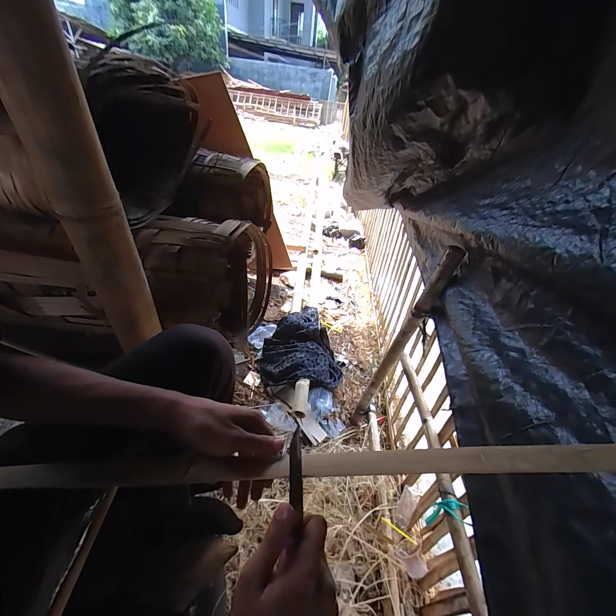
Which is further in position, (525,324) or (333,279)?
(333,279)

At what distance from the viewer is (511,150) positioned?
1.886 feet

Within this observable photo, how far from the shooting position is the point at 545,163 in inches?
19.16

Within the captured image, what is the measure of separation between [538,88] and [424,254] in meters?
0.616

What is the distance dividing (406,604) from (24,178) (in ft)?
4.732

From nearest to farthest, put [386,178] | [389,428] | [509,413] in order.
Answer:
1. [509,413]
2. [386,178]
3. [389,428]

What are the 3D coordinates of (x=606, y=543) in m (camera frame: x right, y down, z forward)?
(0.311, 0.245, 0.286)

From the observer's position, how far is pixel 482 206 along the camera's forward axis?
626 mm

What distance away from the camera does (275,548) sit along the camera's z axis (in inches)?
8.78

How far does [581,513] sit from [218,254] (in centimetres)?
71.2

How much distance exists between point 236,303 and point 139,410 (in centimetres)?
60.5

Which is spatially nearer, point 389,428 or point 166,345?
point 166,345

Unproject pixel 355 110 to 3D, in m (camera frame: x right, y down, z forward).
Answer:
(0.146, -0.603, 0.838)

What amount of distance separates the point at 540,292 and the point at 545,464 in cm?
36.5

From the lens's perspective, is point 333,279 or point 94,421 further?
point 333,279

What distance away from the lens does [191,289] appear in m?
0.629

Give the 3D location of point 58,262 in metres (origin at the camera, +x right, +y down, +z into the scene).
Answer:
(-0.500, -0.091, 0.550)

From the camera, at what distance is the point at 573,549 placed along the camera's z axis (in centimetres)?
30.6

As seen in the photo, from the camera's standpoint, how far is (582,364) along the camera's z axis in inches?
16.03

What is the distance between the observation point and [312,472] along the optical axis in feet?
0.886

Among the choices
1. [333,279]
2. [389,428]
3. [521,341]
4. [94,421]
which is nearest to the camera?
[94,421]

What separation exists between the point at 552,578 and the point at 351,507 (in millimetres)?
779

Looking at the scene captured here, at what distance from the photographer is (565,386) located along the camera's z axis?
42.2 cm
